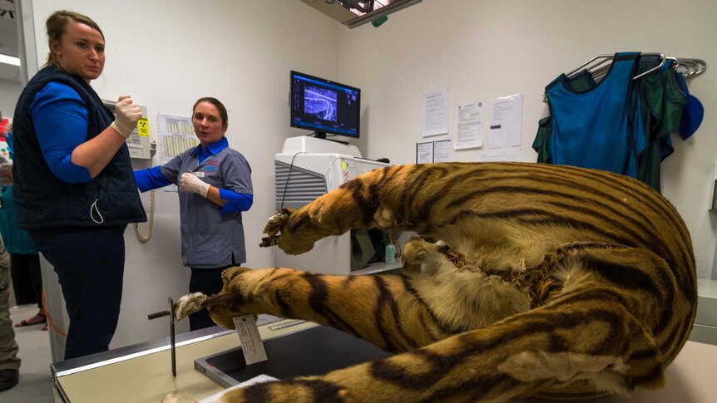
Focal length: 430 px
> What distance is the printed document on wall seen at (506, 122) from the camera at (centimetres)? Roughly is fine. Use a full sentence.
The printed document on wall seen at (506, 122) lies at roughly 241 cm from the camera.
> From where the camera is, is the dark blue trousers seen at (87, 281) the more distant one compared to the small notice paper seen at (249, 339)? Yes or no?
Yes
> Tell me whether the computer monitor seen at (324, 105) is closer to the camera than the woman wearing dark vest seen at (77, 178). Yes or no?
No
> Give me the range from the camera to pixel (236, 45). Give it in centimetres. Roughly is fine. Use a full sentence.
From the viewpoint of this photo, pixel (236, 45) is 255 cm away.
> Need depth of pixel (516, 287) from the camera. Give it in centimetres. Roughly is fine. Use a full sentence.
Pixel (516, 287) appears at a camera distance of 76 cm.
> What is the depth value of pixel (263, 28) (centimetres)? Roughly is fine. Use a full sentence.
Along the camera's viewing axis, pixel (263, 28) is 269 cm out.
